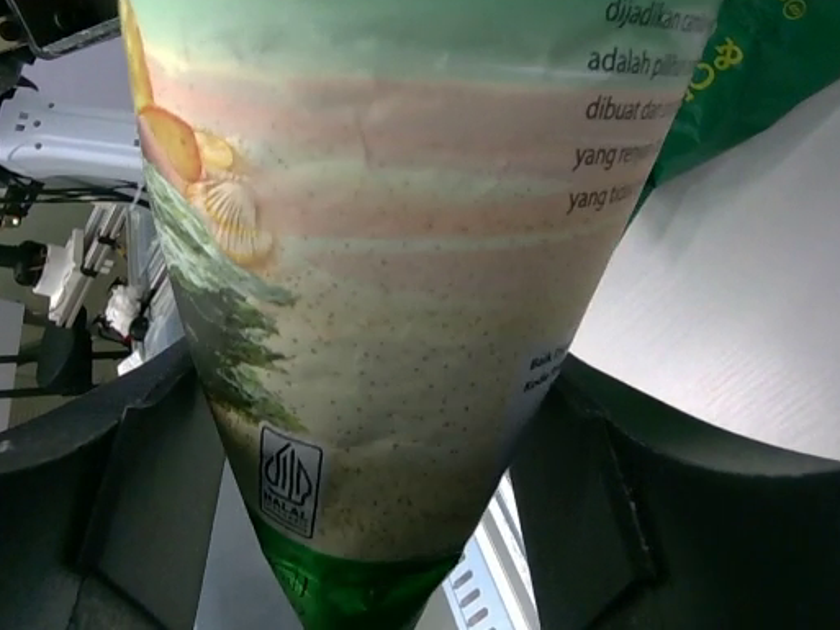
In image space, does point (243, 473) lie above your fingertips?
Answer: No.
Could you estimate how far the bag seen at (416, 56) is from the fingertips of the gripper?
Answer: 91 mm away.
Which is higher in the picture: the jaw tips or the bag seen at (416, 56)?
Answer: The bag seen at (416, 56) is higher in the picture.
